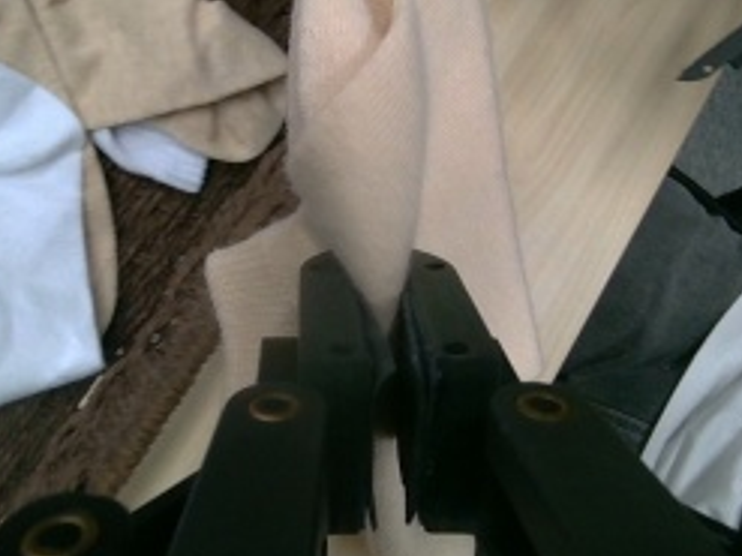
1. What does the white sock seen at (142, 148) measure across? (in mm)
20mm
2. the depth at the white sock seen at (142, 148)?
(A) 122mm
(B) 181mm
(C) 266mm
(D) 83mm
C
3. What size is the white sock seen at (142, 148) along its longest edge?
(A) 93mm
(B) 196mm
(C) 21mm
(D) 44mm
D
